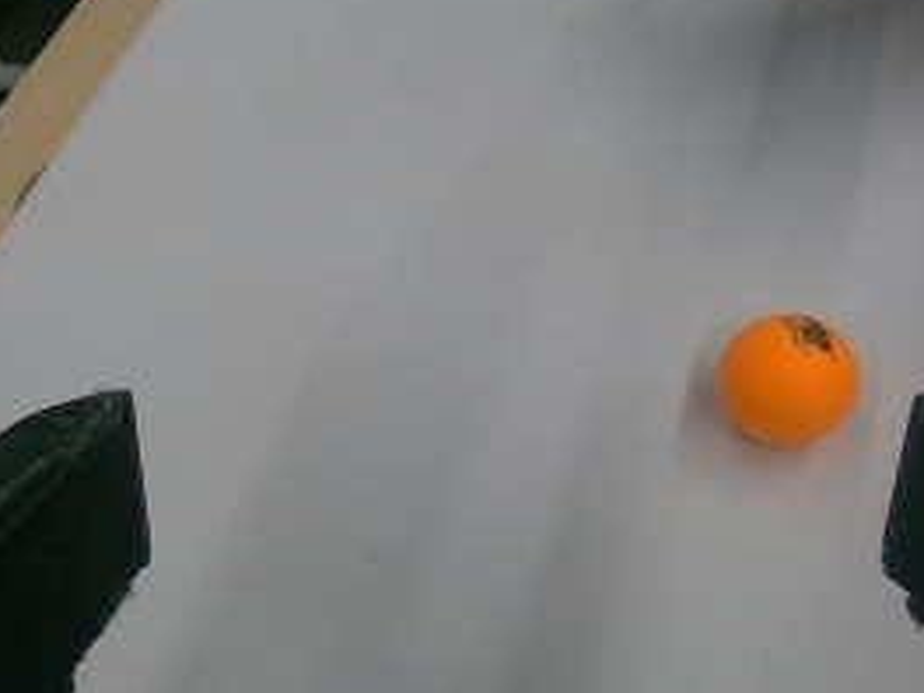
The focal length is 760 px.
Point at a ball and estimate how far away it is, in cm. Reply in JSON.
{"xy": [796, 376], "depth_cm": 21.6}
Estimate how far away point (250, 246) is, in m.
0.34
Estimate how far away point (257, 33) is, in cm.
41.1
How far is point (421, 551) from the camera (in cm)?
25.6
